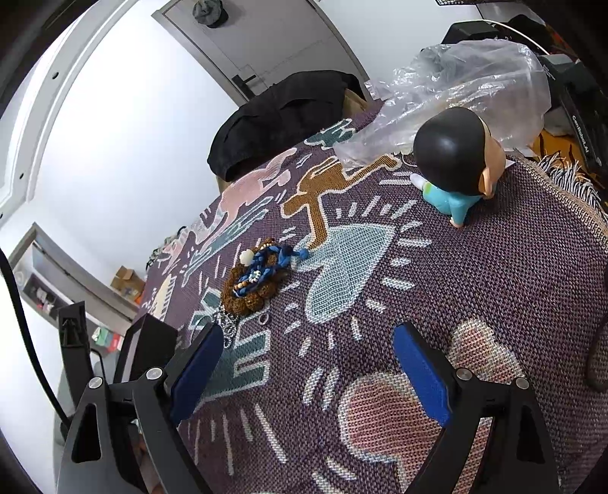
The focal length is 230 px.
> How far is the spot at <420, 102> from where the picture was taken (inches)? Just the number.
6.3
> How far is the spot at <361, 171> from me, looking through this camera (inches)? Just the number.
11.1
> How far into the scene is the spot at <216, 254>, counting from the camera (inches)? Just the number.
15.4
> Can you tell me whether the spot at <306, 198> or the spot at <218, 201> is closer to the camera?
spot at <306, 198>
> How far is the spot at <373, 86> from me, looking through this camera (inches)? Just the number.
10.2
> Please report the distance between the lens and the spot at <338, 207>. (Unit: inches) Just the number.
10.4
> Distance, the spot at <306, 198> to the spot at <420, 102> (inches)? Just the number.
7.9
